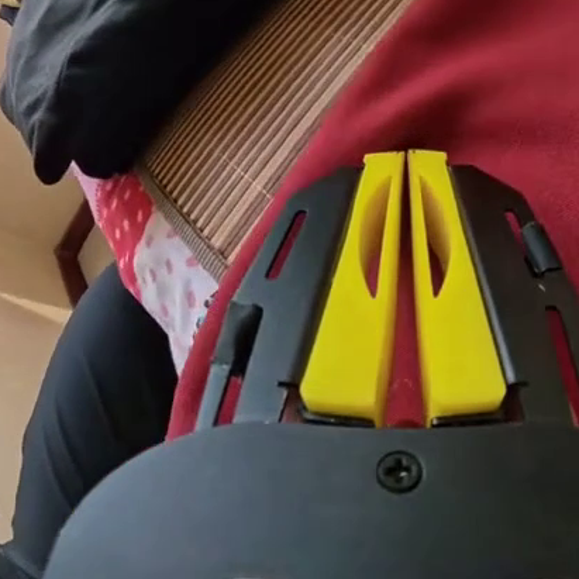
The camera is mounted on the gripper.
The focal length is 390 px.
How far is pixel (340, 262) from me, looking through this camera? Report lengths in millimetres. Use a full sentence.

The depth of pixel (340, 262) is 86 mm.

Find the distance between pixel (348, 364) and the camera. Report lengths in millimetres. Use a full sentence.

From where the picture was taken, pixel (348, 364) is about 72 mm away.

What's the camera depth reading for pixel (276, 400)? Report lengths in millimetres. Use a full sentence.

The camera sees pixel (276, 400) at a depth of 70 mm.

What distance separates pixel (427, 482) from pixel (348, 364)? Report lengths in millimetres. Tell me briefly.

Straight-line distance, pixel (427, 482) to pixel (348, 364): 26 mm.

